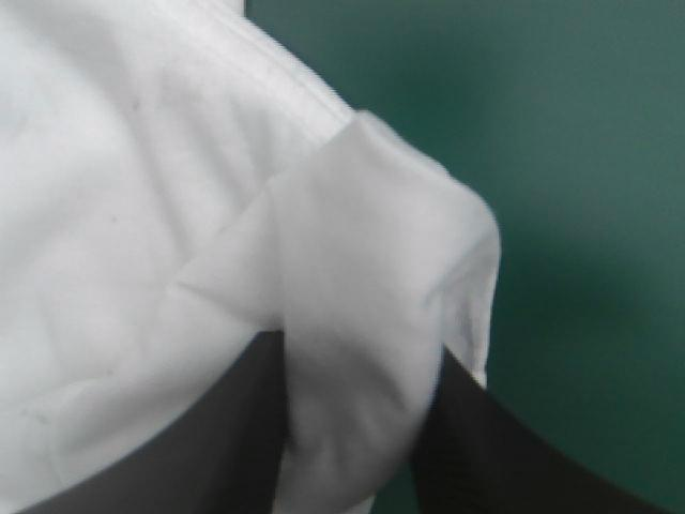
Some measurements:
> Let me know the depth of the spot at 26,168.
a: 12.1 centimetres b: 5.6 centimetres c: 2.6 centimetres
a
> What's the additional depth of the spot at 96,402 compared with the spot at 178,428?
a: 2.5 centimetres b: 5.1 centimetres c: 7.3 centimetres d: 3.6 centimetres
b
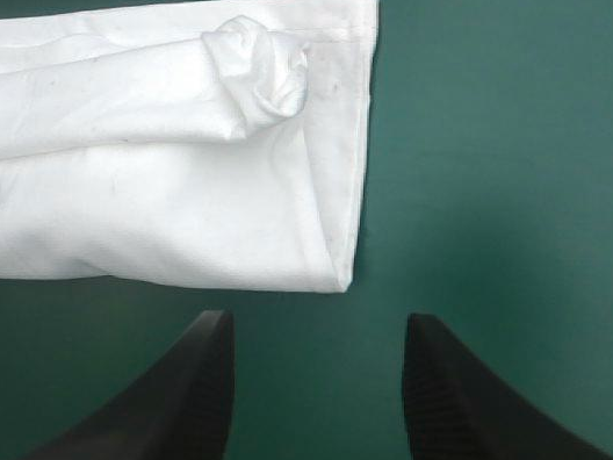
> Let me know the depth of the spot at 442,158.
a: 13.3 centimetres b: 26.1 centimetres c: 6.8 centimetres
b
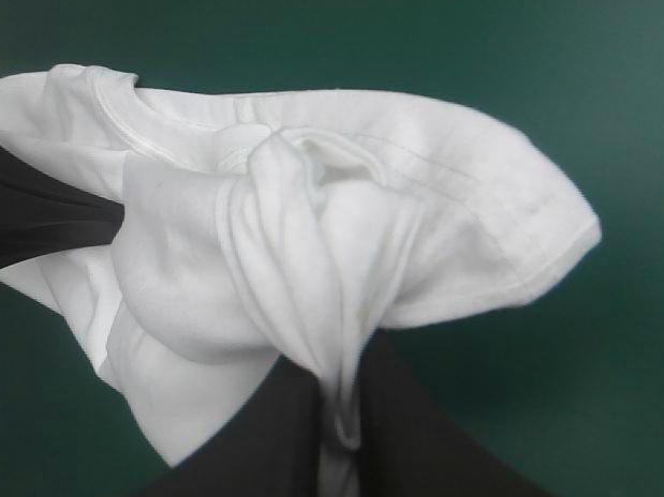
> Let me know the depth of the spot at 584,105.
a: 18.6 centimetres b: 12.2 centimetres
a
